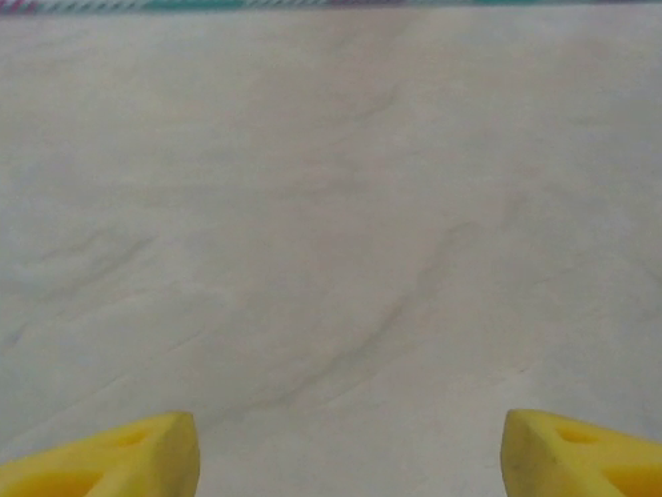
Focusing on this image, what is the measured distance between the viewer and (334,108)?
404 millimetres

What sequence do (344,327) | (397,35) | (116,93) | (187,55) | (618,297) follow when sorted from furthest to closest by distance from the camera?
(397,35) → (187,55) → (116,93) → (618,297) → (344,327)

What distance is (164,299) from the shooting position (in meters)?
0.286

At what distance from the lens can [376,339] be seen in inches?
11.43

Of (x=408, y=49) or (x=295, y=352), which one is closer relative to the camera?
(x=295, y=352)

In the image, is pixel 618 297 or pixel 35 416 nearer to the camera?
pixel 35 416

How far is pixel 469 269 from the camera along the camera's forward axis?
0.330m

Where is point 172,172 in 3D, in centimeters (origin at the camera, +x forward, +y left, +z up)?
(34.0, 10.2, 4.9)

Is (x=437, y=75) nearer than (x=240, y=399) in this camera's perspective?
No

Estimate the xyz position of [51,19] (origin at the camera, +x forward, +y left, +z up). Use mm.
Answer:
(417, 223, 183)

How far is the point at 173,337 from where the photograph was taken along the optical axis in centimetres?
27.4

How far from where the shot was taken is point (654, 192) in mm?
402

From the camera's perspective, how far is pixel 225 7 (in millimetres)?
490

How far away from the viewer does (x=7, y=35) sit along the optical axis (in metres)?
0.397

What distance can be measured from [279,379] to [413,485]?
0.272 ft

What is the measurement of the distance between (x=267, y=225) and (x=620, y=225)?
0.837ft

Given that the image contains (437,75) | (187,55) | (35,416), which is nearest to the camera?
(35,416)

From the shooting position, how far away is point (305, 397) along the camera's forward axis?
0.871 feet

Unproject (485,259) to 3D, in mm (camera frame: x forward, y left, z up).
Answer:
(336, -100, -7)

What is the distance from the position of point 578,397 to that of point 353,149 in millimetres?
217

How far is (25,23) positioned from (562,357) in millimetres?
457

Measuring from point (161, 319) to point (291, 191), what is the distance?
119 mm

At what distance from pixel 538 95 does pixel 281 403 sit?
358mm
